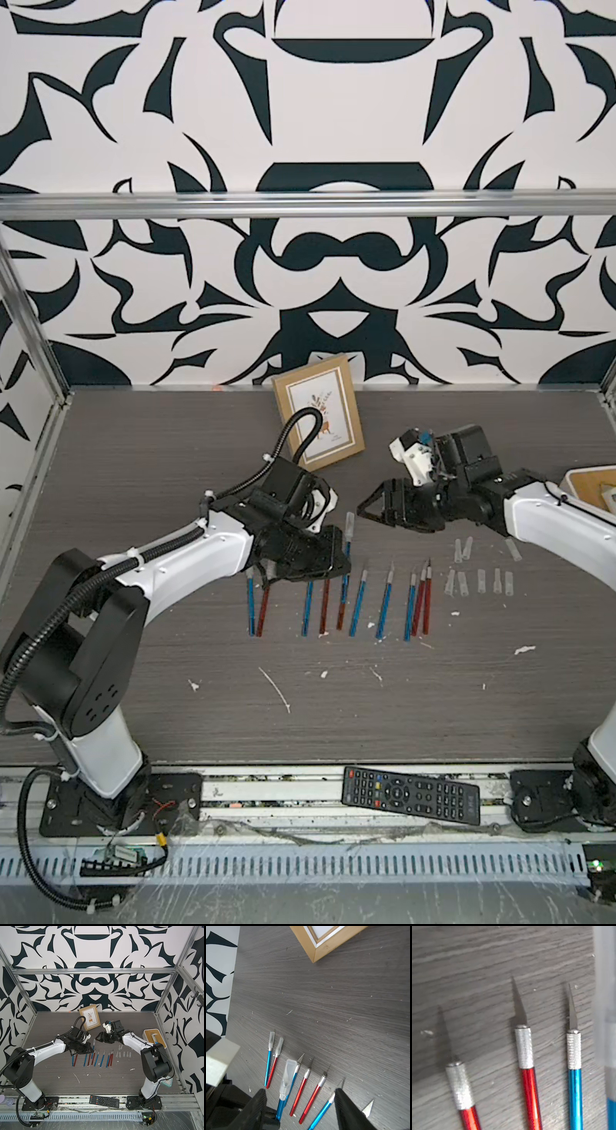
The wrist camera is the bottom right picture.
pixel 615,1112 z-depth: 2.6 inches
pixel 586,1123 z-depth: 6.8 inches
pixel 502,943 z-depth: 5.9 inches
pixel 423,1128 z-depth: 5.7 inches
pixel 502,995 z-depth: 5.9 inches
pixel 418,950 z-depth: 5.5 inches
